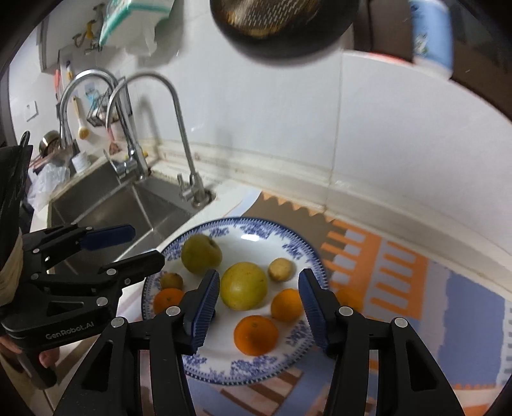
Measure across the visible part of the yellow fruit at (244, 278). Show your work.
Physical size: about 4.9 cm
Opposite edges: (244, 261), (244, 311)
Apparent size = 311 - 261 = 50 px
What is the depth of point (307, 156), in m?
0.296
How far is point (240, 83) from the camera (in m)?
0.270
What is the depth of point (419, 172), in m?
0.197
